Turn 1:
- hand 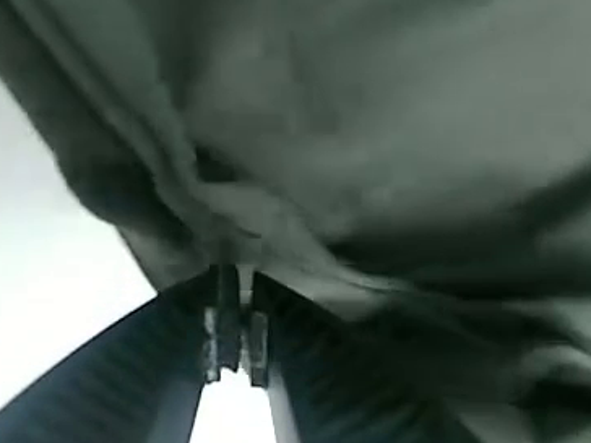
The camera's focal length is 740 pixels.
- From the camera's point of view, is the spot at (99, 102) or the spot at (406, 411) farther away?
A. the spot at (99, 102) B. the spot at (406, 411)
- A
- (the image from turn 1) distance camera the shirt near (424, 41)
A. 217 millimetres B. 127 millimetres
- B
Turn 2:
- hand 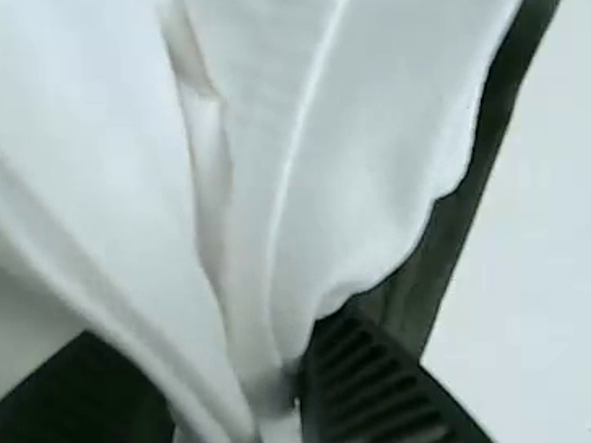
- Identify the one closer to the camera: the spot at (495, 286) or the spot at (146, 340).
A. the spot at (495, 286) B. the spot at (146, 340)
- B
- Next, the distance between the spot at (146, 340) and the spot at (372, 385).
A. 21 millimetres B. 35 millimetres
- B
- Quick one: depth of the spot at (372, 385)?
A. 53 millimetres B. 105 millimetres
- B
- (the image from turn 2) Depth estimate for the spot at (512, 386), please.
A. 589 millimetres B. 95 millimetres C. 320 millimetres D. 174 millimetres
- C
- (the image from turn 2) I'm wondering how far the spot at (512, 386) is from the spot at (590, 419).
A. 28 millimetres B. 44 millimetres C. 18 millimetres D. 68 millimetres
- B
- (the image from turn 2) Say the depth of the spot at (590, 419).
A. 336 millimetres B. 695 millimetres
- A
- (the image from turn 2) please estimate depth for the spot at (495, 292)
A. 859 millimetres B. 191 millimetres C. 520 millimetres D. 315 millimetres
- D
